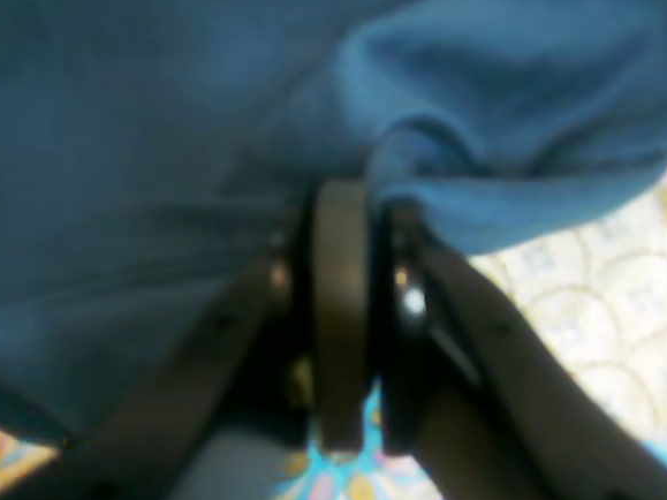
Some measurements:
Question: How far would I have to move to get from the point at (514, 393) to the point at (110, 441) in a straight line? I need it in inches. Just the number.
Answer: 1.7

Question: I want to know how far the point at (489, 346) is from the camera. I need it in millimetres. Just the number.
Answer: 76

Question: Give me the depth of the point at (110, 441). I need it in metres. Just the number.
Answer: 0.064

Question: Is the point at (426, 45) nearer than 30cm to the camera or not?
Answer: yes

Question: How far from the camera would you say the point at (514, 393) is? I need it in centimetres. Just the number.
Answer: 6.8

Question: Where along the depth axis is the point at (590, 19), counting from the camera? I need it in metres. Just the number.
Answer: 0.184

